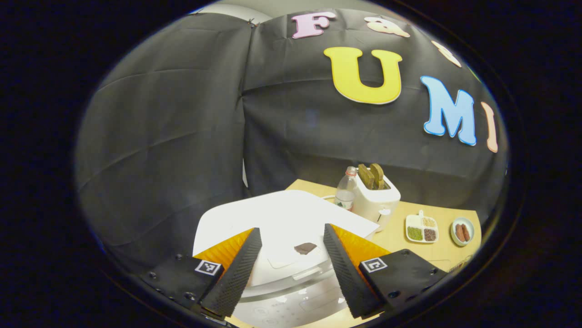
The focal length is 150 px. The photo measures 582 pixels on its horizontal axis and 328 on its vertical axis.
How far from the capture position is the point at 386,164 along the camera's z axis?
54.2 cm

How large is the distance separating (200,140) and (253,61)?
62.6cm

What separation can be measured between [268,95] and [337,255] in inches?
31.65

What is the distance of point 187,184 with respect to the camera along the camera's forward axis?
1.992 feet

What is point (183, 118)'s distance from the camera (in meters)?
0.512

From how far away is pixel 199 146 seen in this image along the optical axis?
2.088 ft

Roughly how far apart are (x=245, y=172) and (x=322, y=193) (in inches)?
22.62

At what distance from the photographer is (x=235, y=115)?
2.542 feet

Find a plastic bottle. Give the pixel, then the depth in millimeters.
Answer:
(347, 189), 427 millimeters

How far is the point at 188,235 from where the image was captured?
61.4 cm

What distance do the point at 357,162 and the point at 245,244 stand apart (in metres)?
0.616

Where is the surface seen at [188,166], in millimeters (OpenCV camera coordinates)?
(-514, -3, 600)

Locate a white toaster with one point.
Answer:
(375,200)

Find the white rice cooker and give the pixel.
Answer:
(286, 218)

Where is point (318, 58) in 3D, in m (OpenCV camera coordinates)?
(0.127, -0.578, 0.501)

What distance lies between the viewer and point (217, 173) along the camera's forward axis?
0.762 metres

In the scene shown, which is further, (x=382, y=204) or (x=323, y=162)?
(x=323, y=162)

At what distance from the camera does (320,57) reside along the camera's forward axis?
493mm

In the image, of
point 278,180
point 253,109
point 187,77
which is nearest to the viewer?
point 187,77

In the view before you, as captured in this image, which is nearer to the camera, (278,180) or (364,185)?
(364,185)

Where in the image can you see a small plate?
[463,231]
